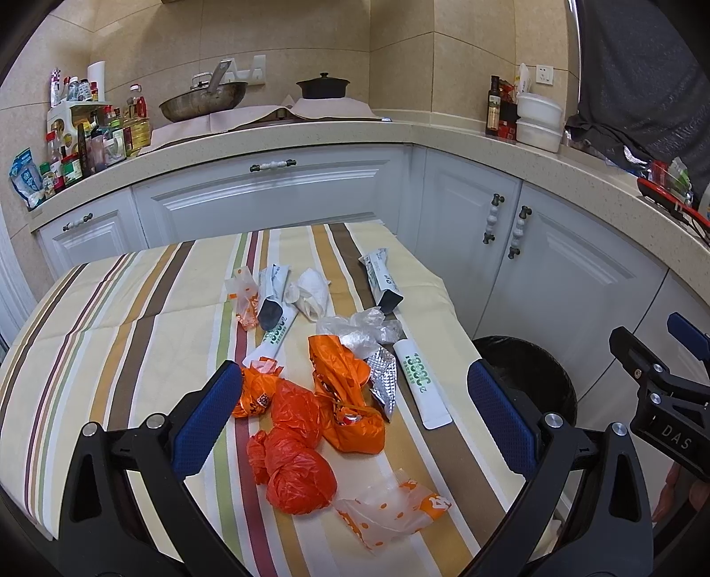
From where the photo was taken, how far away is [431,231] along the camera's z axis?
0.781 meters

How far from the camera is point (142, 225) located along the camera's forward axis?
0.553m

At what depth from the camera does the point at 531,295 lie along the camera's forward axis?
496 millimetres

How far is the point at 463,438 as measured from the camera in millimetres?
178

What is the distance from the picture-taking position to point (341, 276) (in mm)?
354

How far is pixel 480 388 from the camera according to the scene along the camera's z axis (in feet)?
0.314

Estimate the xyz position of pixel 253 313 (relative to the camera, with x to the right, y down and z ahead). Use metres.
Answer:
(-0.109, 0.028, 0.276)

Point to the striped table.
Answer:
[111, 319]

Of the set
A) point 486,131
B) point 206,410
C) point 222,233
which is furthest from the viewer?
point 486,131

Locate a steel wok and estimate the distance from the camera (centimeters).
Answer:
(202, 104), 58.2 centimeters

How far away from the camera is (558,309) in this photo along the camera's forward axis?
1.416 ft

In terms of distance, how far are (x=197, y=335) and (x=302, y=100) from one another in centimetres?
82.3

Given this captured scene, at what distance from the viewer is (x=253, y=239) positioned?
44.5 centimetres

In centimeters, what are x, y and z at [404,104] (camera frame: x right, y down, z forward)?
(18.3, -69.9, 87.1)

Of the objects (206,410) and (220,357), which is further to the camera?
(220,357)

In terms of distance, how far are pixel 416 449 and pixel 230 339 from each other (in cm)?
20.4

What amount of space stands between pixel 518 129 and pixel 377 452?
41.03 inches

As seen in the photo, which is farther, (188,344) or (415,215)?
(415,215)

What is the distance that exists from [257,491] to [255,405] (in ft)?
0.219

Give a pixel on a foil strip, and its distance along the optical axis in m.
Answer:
[384,377], 0.211 m
